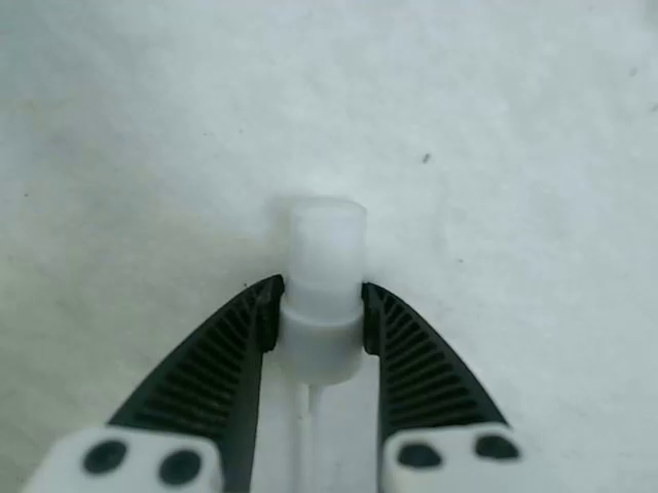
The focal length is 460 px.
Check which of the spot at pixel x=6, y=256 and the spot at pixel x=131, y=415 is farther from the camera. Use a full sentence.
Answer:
Comparing the spot at pixel x=6, y=256 with the spot at pixel x=131, y=415, the object at greater depth is the spot at pixel x=6, y=256.
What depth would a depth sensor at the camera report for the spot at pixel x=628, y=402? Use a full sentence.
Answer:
From the viewpoint of this photo, the spot at pixel x=628, y=402 is 16.1 centimeters away.
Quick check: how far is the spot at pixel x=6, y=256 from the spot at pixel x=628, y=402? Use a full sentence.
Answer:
The estimated distance from the spot at pixel x=628, y=402 to the spot at pixel x=6, y=256 is 21.3 centimeters.
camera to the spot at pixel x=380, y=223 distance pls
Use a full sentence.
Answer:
The spot at pixel x=380, y=223 appears at a camera distance of 14.2 centimeters.
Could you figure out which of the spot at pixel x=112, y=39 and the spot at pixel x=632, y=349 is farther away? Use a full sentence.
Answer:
In this photo, of the spot at pixel x=112, y=39 and the spot at pixel x=632, y=349, the more distant one is the spot at pixel x=632, y=349.
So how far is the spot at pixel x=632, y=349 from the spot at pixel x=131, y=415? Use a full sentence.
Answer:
The actual distance between the spot at pixel x=632, y=349 and the spot at pixel x=131, y=415 is close to 15.1 centimeters.
